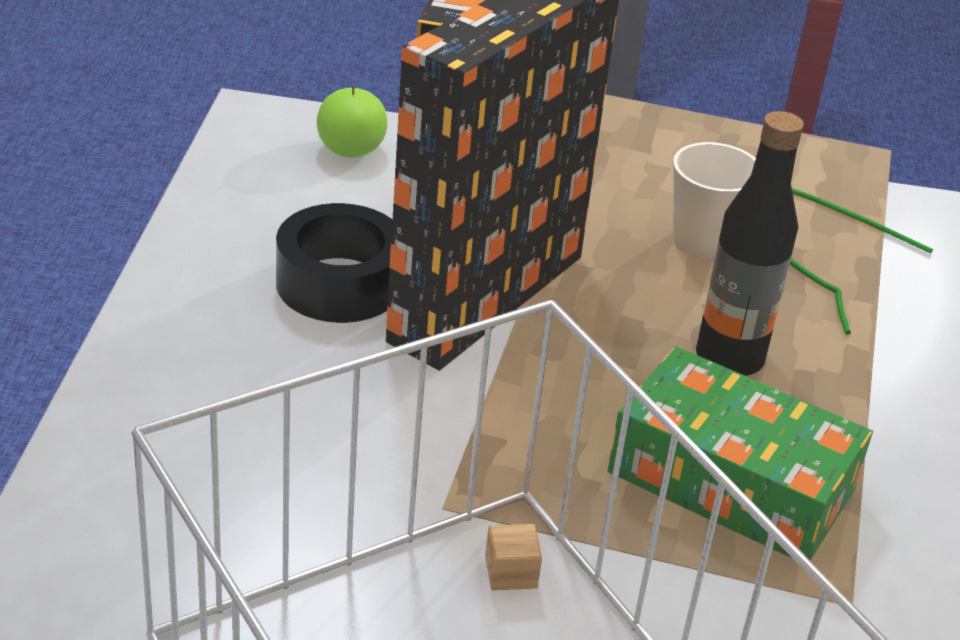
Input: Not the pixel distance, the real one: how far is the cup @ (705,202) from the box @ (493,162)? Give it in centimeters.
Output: approximately 27 cm
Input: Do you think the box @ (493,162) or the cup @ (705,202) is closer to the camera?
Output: the box
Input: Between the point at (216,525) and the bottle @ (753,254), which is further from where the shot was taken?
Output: the bottle @ (753,254)
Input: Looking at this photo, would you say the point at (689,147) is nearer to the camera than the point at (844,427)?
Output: no
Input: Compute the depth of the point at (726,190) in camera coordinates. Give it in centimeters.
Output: approximately 140 cm
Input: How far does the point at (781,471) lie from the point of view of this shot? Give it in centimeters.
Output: approximately 115 cm
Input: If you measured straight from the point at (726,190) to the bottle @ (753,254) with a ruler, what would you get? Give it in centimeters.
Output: approximately 16 cm
